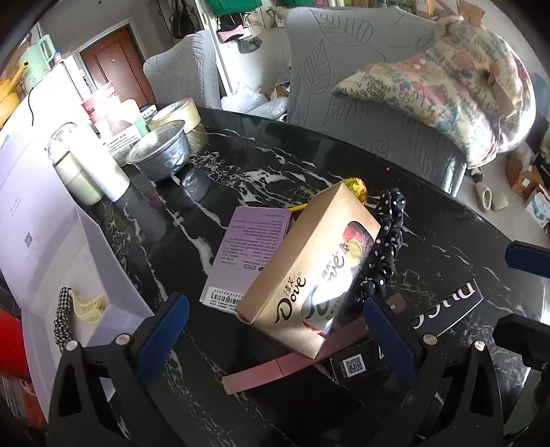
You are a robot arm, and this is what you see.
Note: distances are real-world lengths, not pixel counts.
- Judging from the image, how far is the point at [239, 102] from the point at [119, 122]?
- Approx. 64.2in.
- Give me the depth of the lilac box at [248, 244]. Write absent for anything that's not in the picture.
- Approx. 6.3in.
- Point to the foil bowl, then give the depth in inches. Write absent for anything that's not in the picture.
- [162, 154], 8.7in
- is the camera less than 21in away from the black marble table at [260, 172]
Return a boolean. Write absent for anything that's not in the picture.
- True
